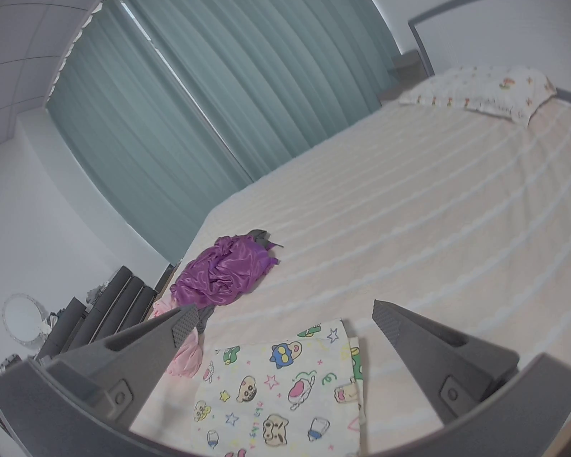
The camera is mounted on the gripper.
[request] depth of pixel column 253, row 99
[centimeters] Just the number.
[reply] 121.2
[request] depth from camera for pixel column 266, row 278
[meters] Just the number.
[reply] 0.489
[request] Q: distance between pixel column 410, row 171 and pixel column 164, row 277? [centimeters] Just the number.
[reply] 265.9
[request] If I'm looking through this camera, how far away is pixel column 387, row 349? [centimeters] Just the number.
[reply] 22.1
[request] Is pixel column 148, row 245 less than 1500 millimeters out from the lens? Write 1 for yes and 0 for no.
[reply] 0
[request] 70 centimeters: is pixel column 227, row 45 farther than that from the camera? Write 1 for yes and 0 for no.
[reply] 1
